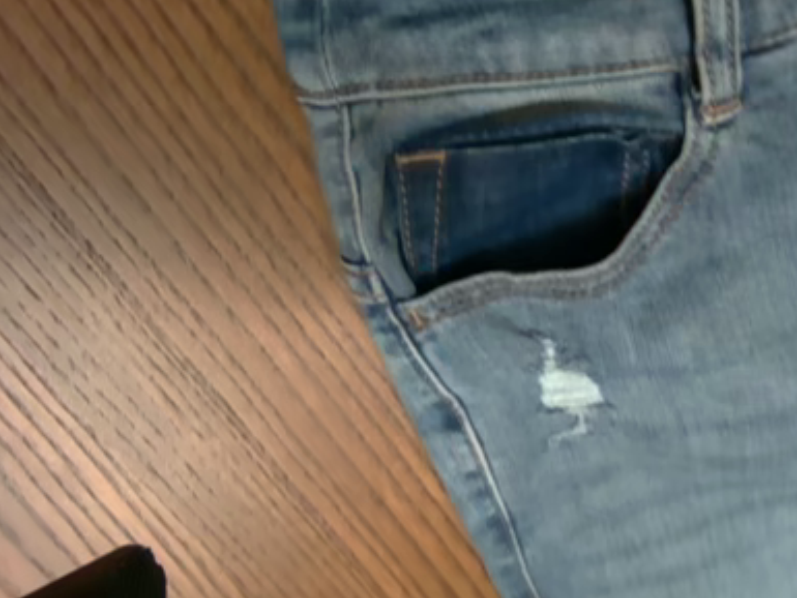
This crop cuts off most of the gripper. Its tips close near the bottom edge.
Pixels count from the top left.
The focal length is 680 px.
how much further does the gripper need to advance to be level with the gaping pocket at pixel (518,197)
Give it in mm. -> Along the tool axis, the gaping pocket at pixel (518,197) sits beyond the tool tip by 129mm.
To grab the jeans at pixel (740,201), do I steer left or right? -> To grasp the jeans at pixel (740,201), the jaws have to slide right.
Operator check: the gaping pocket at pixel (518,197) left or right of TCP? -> For alignment with the gaping pocket at pixel (518,197), the direction of travel is right.
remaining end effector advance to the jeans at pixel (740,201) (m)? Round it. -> The along-axis distance from the fingertips to the jeans at pixel (740,201) works out to 0.15m.
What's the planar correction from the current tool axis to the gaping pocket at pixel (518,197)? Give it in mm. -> The sideways and vertical offset from the gripper's axis to the gaping pocket at pixel (518,197) is 10mm to the right and 24mm up.
